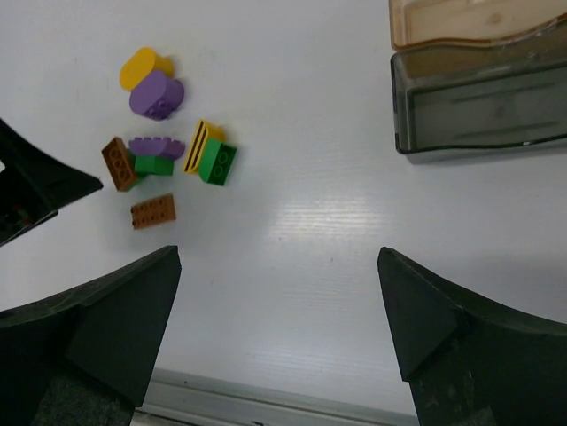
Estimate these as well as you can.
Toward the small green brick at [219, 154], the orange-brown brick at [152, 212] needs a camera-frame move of 9.6 cm to the right, 6.2 cm up and 6.0 cm back.
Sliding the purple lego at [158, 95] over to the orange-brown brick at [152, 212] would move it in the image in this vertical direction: down.
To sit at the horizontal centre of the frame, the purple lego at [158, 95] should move right.
